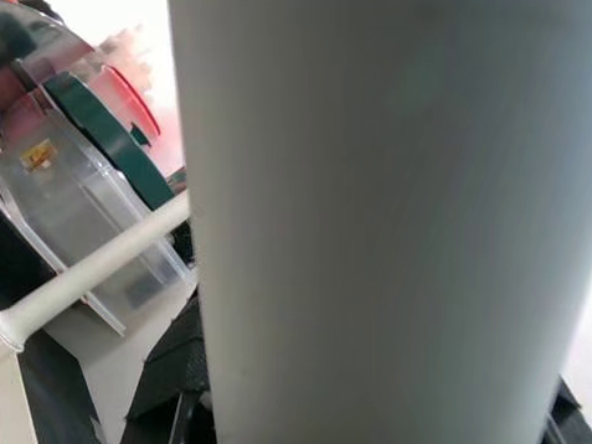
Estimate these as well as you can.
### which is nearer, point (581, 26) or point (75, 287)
Point (581, 26) is in front.

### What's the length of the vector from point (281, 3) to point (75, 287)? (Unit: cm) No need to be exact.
About 58 centimetres apart.

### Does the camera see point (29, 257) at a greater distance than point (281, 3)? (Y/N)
Y.

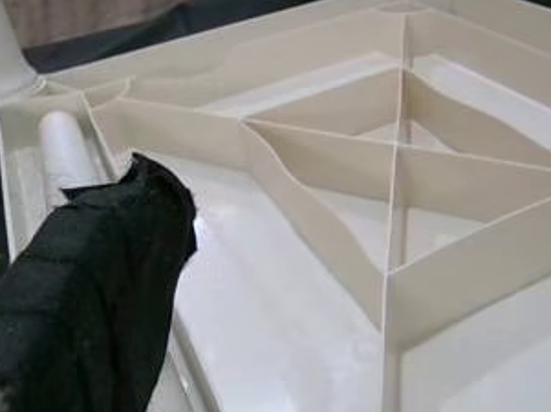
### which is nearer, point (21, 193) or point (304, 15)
Point (21, 193) is in front.

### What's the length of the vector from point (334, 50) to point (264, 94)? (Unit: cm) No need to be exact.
About 7 centimetres apart.

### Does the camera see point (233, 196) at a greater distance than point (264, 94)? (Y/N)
N.

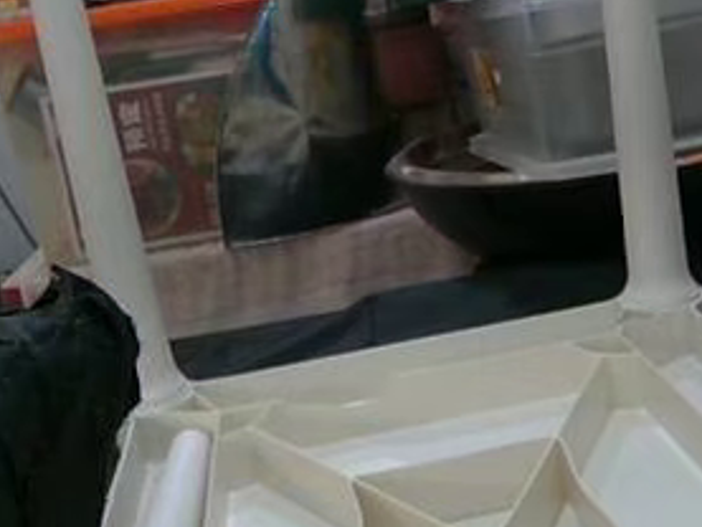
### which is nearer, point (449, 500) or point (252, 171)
Point (449, 500) is in front.

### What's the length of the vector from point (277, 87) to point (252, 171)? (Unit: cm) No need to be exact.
About 10 centimetres apart.

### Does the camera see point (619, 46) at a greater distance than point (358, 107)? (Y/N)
N.

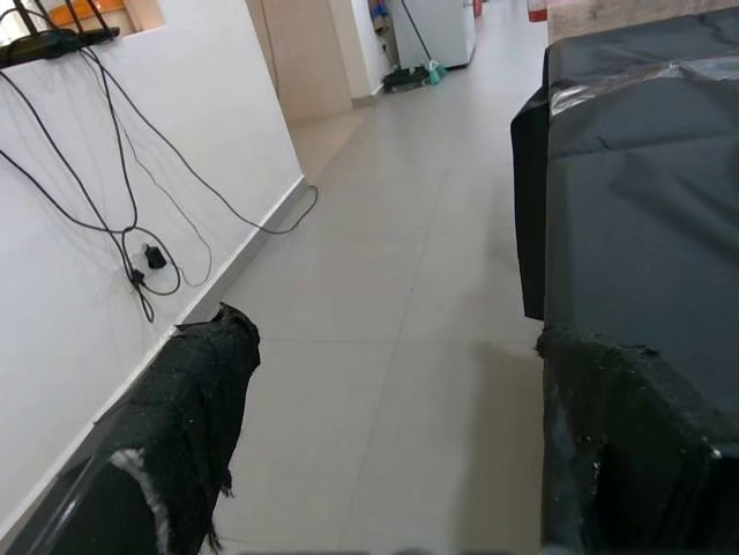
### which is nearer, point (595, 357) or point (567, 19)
Point (595, 357) is in front.

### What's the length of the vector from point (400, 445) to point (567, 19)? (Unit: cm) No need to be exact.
About 83 centimetres apart.

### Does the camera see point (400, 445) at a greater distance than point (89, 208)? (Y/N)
N.

